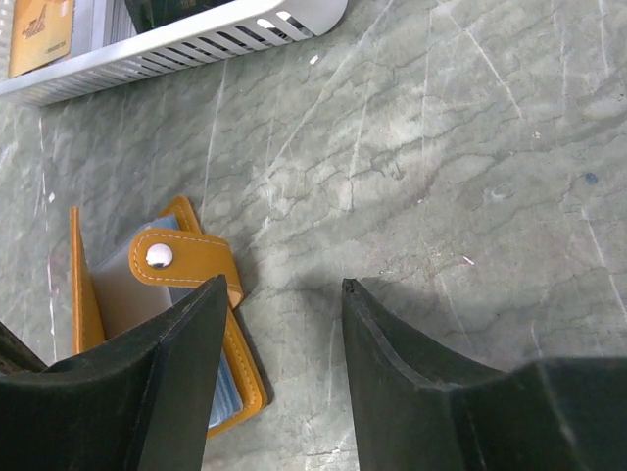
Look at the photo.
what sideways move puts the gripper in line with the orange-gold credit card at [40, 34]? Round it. Left by 15 cm
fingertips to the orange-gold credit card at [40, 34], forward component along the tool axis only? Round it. 18 cm
